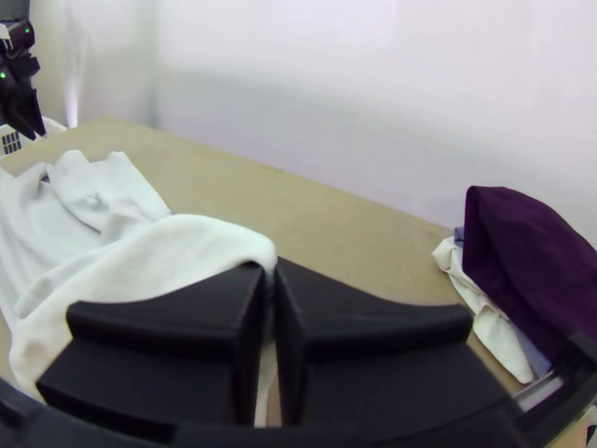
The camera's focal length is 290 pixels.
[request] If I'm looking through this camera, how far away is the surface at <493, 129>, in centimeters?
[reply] 41.0 centimeters
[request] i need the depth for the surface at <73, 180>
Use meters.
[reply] 0.356 meters
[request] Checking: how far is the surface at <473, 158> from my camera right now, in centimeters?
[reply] 45.3 centimeters
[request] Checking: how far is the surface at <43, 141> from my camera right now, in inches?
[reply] 19.4 inches
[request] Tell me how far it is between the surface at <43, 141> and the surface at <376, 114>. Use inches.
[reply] 31.7 inches
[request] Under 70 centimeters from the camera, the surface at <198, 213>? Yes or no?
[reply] Yes
